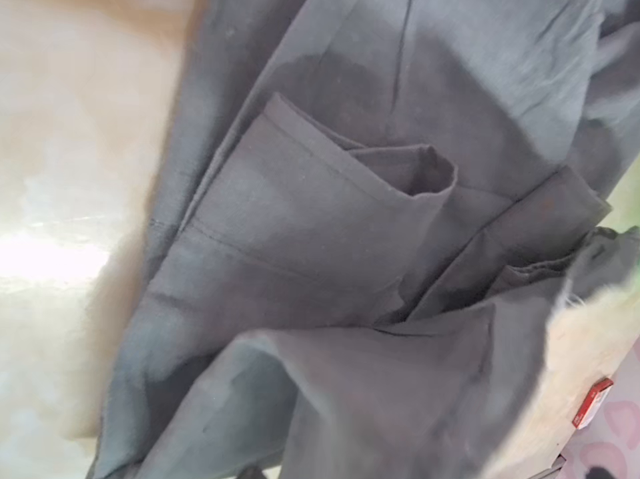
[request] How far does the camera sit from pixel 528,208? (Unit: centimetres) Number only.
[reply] 19.6
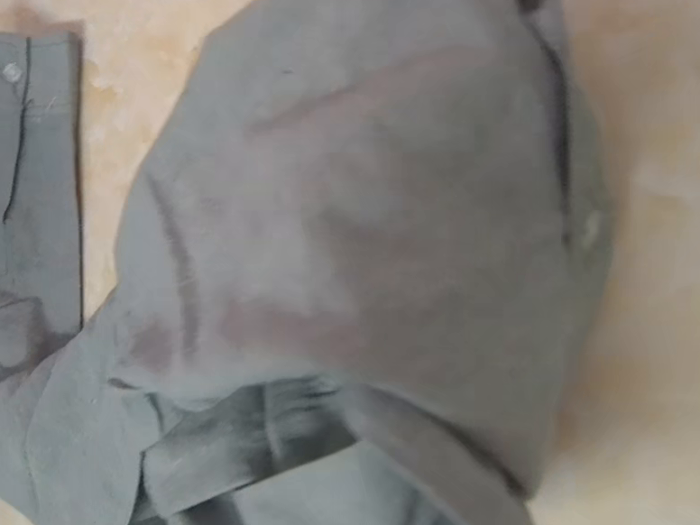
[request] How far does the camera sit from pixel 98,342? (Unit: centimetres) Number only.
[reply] 31.2
